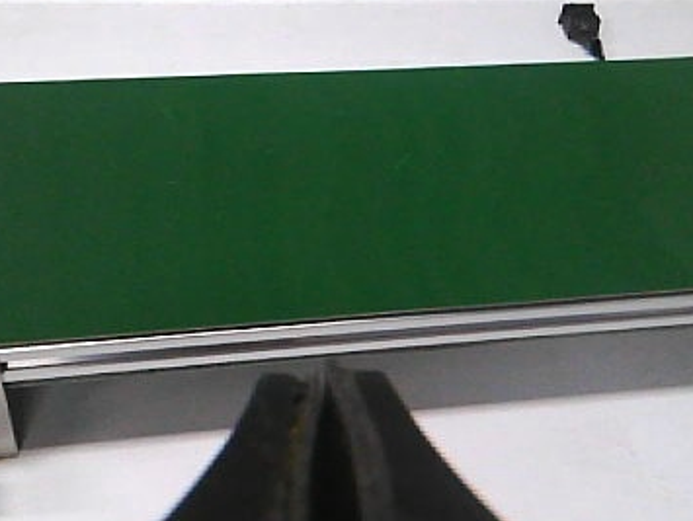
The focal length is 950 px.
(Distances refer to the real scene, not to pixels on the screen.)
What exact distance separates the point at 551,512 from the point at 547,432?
0.038 m

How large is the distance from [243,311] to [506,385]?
0.457 feet

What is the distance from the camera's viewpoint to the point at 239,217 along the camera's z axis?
1.302 feet

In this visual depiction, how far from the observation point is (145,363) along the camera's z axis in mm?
364

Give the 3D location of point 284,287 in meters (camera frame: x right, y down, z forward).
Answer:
(-0.025, 0.011, 0.375)

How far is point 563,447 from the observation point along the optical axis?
422mm

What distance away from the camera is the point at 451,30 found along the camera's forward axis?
611mm

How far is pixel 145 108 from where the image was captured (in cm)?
43.4

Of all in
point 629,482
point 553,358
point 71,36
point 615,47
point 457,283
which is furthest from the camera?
point 615,47

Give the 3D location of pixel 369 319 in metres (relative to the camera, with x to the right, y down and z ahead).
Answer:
(0.009, 0.023, 0.371)

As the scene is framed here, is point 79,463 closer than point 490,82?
Yes

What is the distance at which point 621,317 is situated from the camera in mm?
395

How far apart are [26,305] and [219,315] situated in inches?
2.85

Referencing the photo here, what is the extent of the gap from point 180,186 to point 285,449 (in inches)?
12.53

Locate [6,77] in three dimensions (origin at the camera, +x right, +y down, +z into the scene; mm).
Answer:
(-195, -105, 541)

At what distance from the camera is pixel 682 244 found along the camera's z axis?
41.0 centimetres

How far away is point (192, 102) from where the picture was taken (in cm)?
43.9

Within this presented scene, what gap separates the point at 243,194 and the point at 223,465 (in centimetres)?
31.7

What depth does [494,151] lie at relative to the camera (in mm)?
436

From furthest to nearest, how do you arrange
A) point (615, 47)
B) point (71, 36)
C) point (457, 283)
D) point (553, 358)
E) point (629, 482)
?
point (615, 47) → point (71, 36) → point (553, 358) → point (629, 482) → point (457, 283)

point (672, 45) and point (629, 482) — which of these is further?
point (672, 45)

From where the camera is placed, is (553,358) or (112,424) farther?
(553,358)

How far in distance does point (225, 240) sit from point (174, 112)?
8.1 centimetres
